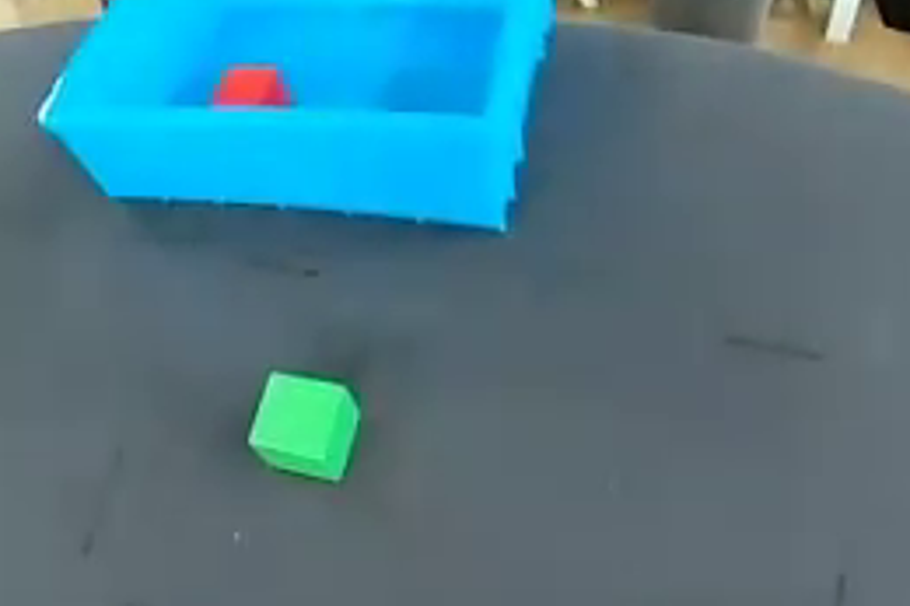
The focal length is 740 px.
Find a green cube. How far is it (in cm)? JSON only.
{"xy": [309, 418], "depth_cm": 26.7}
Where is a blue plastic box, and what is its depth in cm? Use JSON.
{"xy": [400, 15], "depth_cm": 38.0}
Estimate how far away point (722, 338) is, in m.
0.278
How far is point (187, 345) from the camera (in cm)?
32.4
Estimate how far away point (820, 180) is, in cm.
29.7
